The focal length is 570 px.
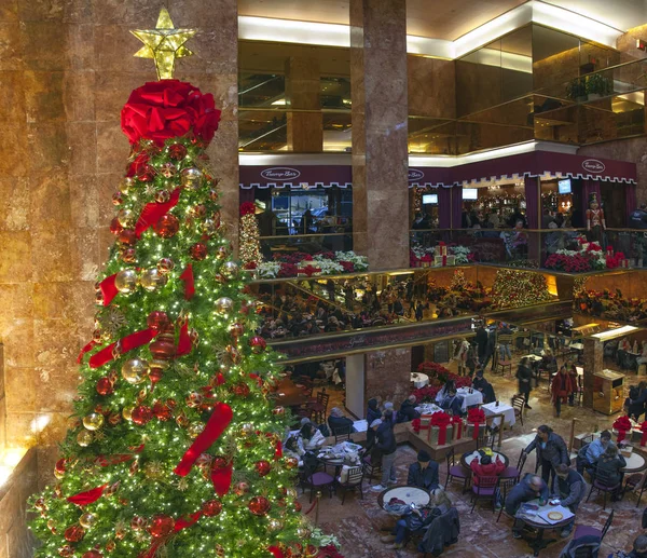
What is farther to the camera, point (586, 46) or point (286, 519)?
point (586, 46)

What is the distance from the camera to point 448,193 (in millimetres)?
20516

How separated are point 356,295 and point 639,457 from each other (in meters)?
6.30

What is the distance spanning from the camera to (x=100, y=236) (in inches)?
277

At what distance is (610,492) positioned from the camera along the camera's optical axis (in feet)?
31.5

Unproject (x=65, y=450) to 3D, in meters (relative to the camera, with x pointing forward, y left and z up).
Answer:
(4.50, 2.05, -1.36)

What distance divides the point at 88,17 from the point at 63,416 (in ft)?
16.0

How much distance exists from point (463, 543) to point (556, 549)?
1354 mm

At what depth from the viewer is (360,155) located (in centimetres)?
1384

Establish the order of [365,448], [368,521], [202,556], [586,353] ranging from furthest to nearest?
[586,353], [365,448], [368,521], [202,556]

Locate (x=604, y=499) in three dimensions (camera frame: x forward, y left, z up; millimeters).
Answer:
(9461, -4684, -3668)

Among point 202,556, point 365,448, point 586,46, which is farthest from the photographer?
point 586,46

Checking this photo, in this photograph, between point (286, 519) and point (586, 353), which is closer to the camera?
point (286, 519)

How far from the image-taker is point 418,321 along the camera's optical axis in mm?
13477

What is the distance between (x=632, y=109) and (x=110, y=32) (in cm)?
1814

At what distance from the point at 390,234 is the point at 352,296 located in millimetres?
2172

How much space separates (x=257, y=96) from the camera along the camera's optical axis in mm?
18797

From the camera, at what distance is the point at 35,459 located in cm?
683

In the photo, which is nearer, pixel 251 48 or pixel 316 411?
pixel 316 411

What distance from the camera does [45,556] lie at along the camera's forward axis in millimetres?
4449

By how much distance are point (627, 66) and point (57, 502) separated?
867 inches

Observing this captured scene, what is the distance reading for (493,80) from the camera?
68.1 ft

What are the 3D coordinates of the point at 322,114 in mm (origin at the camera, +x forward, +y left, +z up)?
(19328, 18, 5584)
